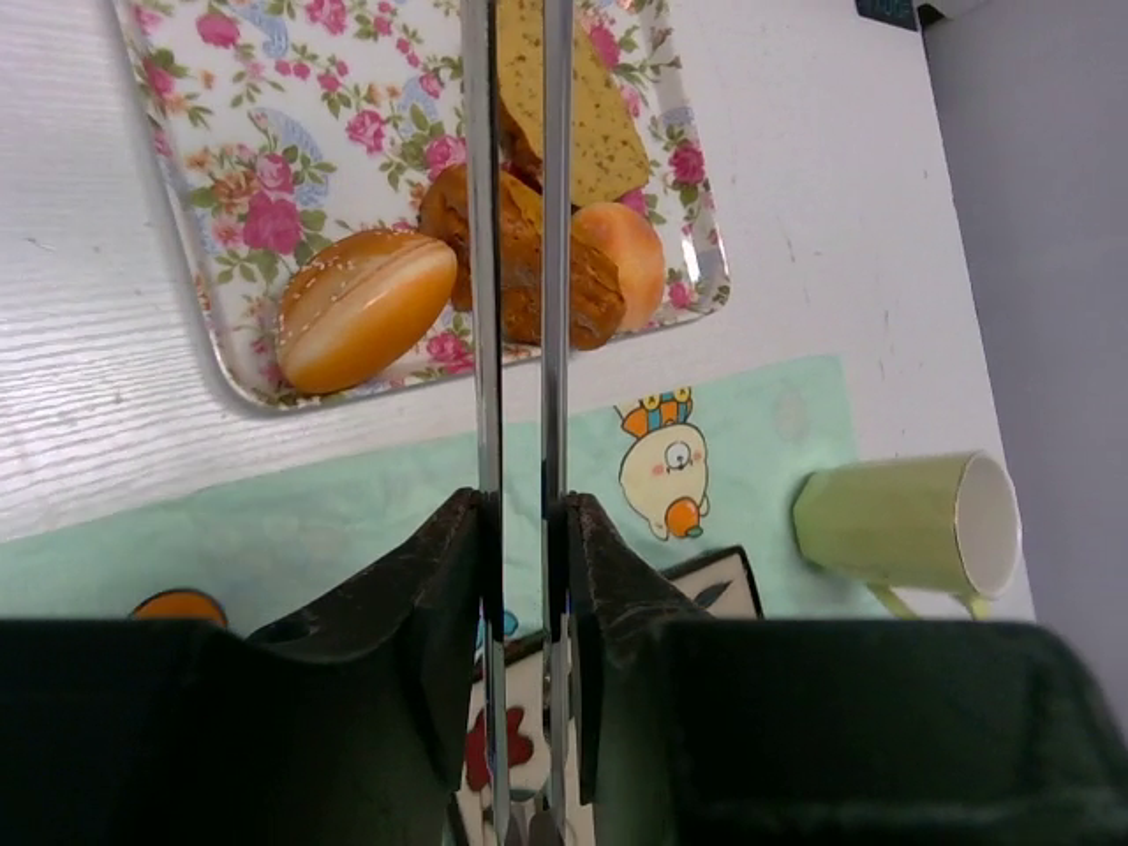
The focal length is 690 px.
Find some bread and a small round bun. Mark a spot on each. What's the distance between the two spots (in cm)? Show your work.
Bread: at (371, 295), depth ≈ 24.7 cm
Small round bun: at (612, 228), depth ≈ 33.6 cm
Gap in the image plane ≈ 10.7 cm
Depth gap = 33.6 − 24.7 = 8.9 cm
Total distance = √(gap in the image plane² + depth gap²) = √(10.7² + 8.9²) = 13.9 cm
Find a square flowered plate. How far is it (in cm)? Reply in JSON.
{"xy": [307, 115], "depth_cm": 29.0}
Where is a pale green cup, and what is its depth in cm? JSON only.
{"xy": [929, 524], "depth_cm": 37.3}
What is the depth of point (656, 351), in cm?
40.1
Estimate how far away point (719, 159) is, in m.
0.450
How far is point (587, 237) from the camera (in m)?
0.329
